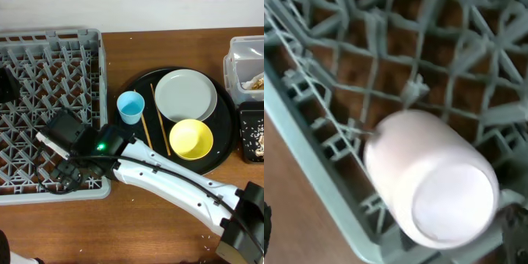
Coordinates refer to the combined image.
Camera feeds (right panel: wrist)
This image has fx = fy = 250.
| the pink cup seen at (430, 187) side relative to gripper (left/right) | Right |
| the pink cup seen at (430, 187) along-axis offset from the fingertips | 3.5 cm |
